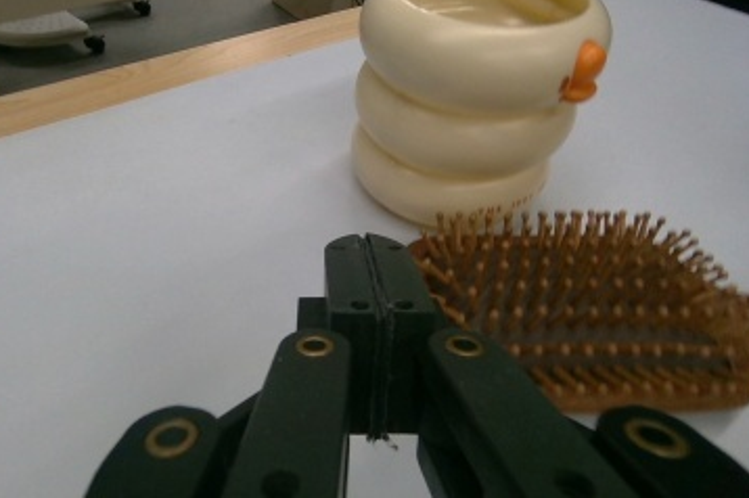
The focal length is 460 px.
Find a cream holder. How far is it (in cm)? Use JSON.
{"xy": [484, 63], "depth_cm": 16.3}
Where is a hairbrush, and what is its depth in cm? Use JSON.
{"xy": [595, 291], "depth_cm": 17.1}
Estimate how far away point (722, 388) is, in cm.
15.6
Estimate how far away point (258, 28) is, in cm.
179.6
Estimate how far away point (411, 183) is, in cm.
21.3
